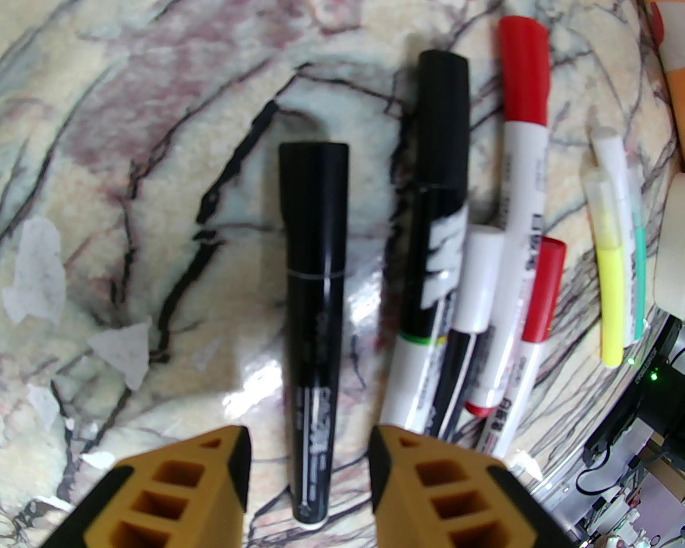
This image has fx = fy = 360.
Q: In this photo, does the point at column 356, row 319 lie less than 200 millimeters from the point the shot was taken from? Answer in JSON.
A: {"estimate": true}
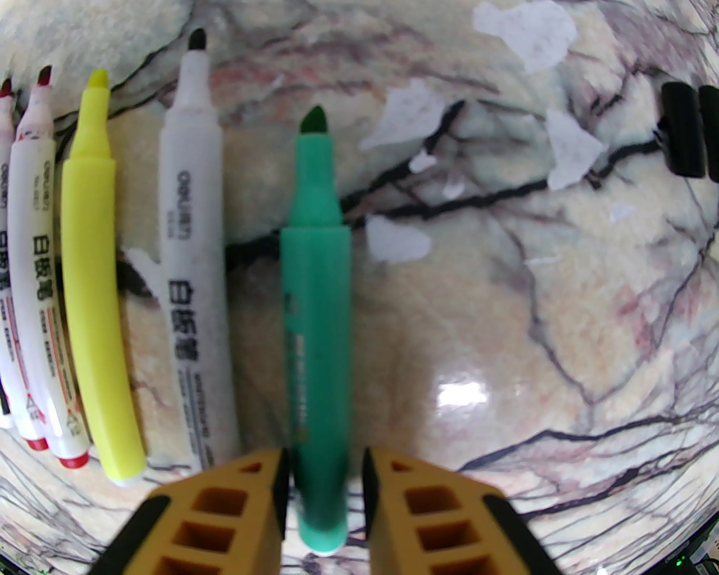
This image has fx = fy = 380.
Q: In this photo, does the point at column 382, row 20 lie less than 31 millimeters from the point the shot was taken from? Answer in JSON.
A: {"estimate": false}
